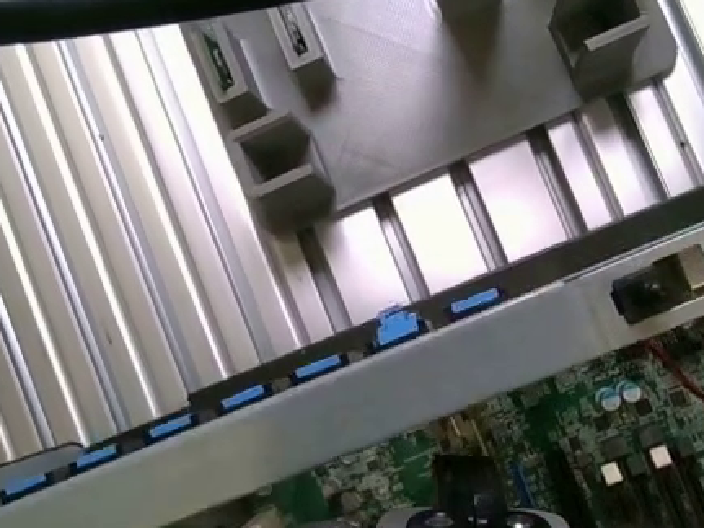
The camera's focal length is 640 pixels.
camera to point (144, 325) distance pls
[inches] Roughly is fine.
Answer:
13 in.
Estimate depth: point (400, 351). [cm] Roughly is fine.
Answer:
13 cm.
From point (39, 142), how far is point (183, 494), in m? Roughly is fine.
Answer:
0.27 m.
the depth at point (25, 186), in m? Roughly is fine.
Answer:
0.34 m.
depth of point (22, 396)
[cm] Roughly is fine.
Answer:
33 cm.
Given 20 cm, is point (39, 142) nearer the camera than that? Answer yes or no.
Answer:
No.
